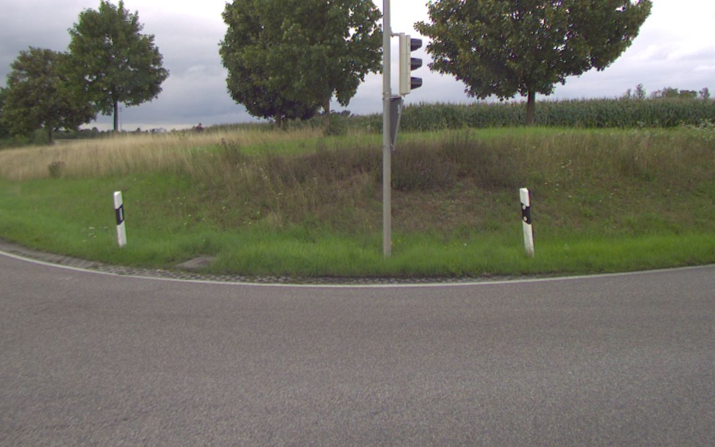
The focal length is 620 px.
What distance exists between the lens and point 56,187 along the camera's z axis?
717 inches

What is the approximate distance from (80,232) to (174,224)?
5.70 ft

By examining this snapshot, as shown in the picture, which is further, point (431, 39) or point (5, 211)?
point (431, 39)

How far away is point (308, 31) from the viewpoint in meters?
18.3

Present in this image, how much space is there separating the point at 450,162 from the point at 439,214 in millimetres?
1773

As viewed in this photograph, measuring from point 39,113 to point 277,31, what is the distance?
41.3 m

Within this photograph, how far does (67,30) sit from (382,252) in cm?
3418

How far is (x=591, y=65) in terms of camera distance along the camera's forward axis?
25.3 metres

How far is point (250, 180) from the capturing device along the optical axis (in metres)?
12.7

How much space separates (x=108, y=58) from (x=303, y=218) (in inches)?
1187

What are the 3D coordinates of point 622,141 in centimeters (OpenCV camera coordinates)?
(634, -194, 1543)

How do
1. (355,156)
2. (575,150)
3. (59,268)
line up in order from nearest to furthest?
(59,268) < (355,156) < (575,150)

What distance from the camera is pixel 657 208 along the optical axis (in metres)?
13.3

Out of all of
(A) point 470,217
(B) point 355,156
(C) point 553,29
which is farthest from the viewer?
(C) point 553,29

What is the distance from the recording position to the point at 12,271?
754 centimetres

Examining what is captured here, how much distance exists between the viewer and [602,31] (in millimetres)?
23768

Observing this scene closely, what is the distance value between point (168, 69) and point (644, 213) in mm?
32720

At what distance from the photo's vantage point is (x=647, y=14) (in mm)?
23690

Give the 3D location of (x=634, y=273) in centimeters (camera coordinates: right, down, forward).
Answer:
(345, 58, 821)

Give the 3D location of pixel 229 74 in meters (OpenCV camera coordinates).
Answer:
(-8.48, -9.52, 39.62)

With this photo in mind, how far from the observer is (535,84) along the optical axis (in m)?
24.0

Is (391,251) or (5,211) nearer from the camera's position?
(391,251)

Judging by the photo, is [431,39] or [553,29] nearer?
[553,29]
